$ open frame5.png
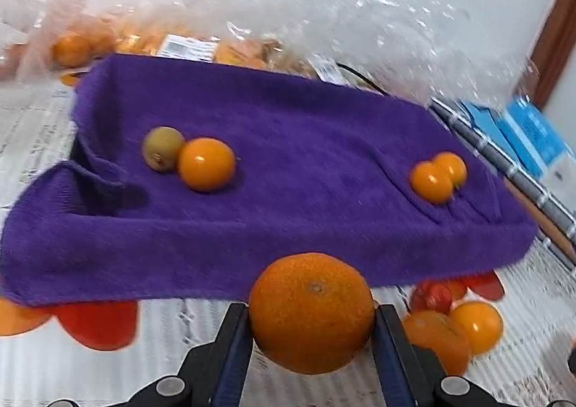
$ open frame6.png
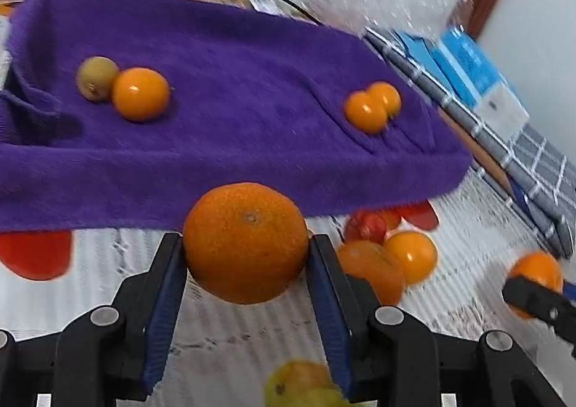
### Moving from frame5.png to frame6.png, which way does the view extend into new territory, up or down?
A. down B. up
A. down

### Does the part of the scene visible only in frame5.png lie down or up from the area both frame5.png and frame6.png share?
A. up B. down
A. up

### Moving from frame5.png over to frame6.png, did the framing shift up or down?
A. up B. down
B. down

